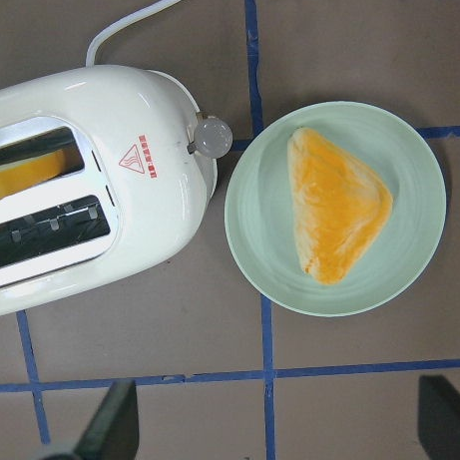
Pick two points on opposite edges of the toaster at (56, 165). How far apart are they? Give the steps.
Real size ≈ 12.5 cm
Edges: (33, 80), (91, 287)
Apparent size = √((91 − 33)² + (287 − 80)²) = 215 px
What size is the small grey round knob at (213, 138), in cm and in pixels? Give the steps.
Real size ≈ 2.4 cm
Edges: (213, 117), (213, 157)
Apparent size = 157 − 117 = 40 px
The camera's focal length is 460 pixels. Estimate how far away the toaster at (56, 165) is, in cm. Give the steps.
Distance from the camera = focal length × real size ÷ apparent size = 460 × 12.5 ÷ 215 = 26.7 cm
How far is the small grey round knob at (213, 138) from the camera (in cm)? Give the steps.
Distance from the camera = focal length × real size ÷ apparent size = 460 × 2.4 ÷ 40 = 27.6 cm
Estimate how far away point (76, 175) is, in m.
0.27
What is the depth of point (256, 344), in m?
0.47
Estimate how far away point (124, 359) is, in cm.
47.4
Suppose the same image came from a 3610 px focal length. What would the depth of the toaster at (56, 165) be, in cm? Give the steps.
Distance from the camera = focal length × real size ÷ apparent size = 3610 × 12.5 ÷ 215 = 209.9 cm
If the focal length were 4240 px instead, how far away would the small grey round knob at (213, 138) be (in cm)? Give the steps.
Distance from the camera = focal length × real size ÷ apparent size = 4240 × 2.4 ÷ 40 = 254.4 cm
